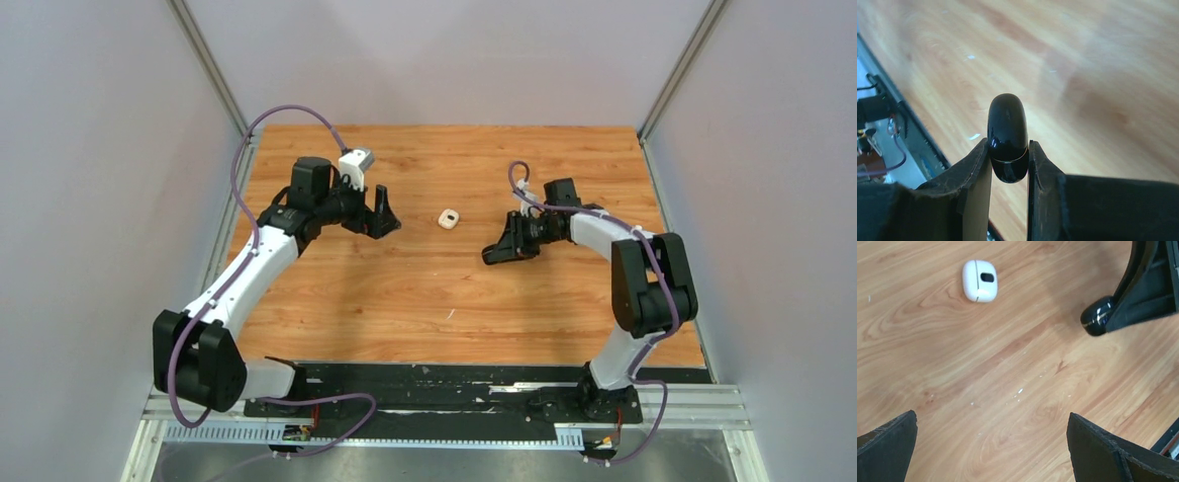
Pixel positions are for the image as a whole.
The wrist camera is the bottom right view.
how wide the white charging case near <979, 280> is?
43 millimetres

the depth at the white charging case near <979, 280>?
327 millimetres

